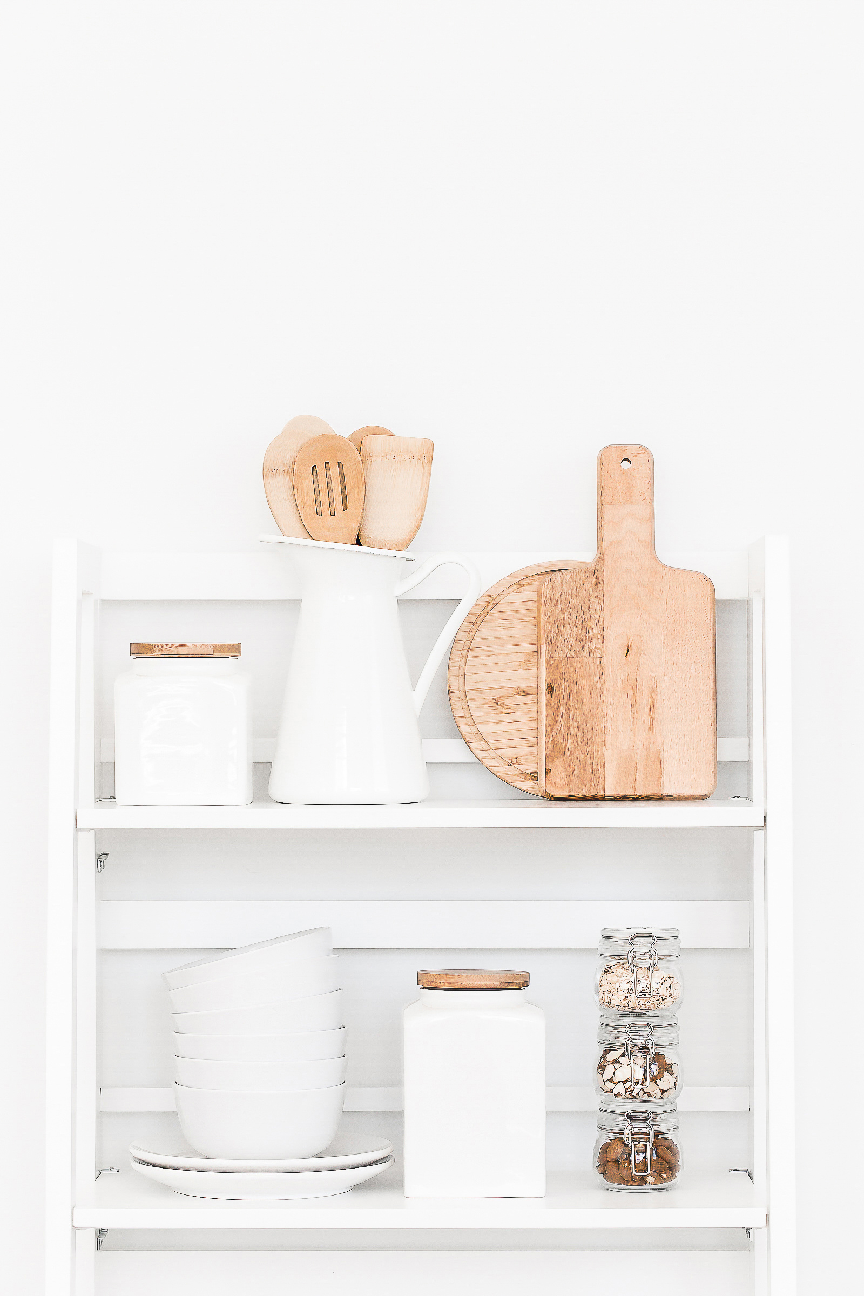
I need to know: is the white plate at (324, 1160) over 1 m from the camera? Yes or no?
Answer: yes
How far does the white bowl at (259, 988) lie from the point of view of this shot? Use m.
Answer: 1.84 m
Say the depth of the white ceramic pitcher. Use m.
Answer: 1.86 m
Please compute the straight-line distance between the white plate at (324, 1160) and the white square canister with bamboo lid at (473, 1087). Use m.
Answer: 0.16 m
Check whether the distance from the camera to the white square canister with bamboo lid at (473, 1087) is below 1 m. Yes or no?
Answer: no
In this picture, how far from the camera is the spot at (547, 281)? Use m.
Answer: 2.06 m
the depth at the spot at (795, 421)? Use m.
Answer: 2.05 m
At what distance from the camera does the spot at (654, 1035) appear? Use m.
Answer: 1.89 m
